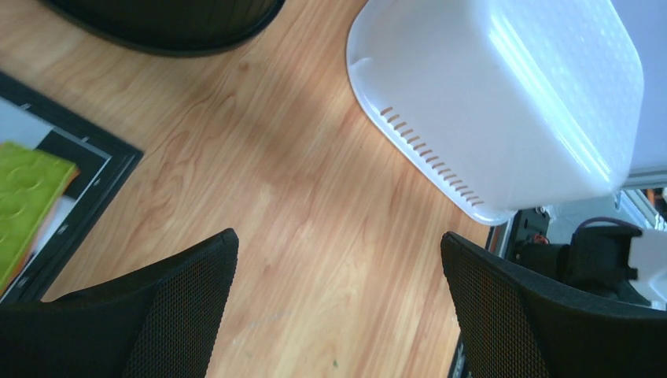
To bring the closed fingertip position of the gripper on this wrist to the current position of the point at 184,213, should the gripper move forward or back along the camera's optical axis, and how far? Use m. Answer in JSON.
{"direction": "forward", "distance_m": 0.120}

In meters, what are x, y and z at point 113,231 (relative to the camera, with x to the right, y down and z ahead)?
(-0.164, 0.029, 0.243)

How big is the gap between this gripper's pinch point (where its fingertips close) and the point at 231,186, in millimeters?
170

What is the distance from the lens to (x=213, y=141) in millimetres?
286

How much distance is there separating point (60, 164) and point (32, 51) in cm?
10.0

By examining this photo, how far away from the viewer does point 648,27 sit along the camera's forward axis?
0.45 meters

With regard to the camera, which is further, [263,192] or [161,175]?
[263,192]

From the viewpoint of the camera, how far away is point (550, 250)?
43.8cm

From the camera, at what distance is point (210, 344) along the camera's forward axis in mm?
118

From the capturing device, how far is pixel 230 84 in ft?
0.98

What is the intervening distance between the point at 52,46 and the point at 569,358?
328 millimetres

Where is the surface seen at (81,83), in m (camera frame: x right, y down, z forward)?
(-0.186, -0.078, 0.242)

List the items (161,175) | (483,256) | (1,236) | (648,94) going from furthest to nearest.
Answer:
1. (648,94)
2. (161,175)
3. (1,236)
4. (483,256)

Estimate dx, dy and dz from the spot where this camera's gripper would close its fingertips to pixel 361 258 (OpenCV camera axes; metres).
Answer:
(0.023, 0.050, 0.202)

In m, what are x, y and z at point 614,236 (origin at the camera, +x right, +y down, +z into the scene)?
(0.306, 0.049, 0.373)

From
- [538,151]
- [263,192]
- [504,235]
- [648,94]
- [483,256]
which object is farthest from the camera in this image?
[648,94]

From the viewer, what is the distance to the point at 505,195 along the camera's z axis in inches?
15.95

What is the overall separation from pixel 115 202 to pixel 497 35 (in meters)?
0.32

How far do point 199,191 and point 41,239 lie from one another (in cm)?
10.3

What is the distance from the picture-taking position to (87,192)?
0.22 metres

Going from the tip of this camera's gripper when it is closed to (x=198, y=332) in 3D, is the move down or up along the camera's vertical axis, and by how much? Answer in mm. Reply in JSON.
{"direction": "down", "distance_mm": 27}

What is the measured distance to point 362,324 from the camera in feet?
1.13

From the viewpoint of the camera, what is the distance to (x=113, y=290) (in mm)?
80

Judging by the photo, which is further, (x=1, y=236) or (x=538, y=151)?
(x=538, y=151)

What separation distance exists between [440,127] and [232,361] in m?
0.30

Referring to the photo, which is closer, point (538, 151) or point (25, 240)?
point (25, 240)

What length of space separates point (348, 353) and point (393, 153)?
21.7cm
